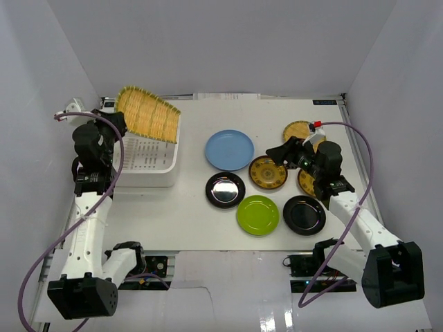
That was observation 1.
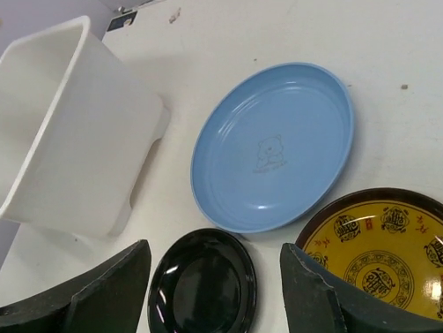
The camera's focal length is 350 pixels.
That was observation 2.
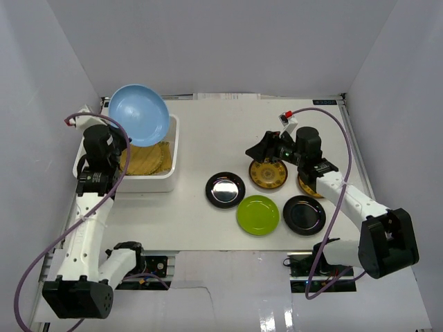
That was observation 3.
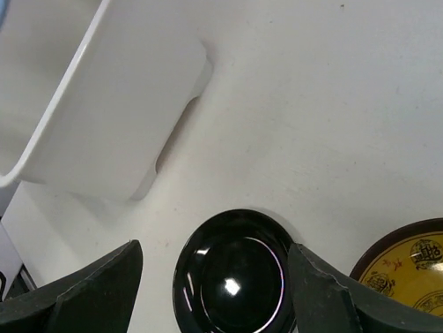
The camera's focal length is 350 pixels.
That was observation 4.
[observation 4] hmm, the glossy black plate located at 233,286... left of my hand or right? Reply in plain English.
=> Right, judging by the image.
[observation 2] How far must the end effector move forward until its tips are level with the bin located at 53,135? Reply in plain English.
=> The bin located at 53,135: 22.9 centimetres.
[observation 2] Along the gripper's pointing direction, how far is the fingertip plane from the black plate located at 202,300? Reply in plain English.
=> About 8.1 centimetres, forward only.
